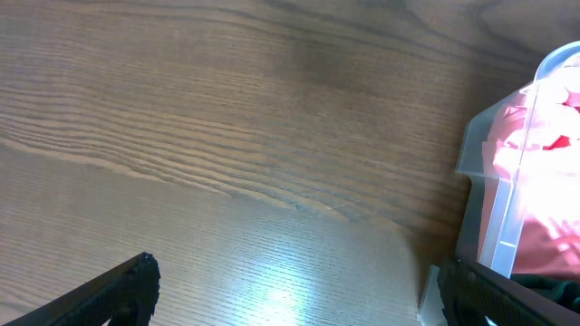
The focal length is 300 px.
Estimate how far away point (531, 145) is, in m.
0.196
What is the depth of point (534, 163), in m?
0.196
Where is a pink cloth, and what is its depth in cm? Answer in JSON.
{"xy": [548, 180], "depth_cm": 21.3}
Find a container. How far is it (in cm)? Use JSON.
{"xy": [500, 175], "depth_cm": 19.6}
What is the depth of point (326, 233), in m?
0.330
